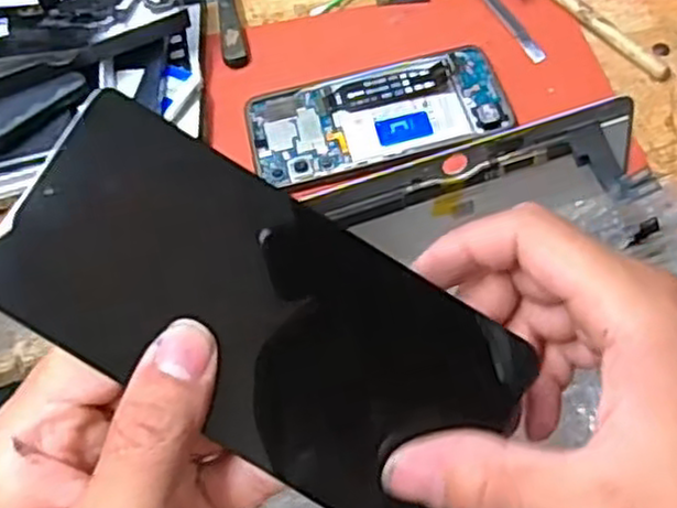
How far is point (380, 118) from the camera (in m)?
0.488
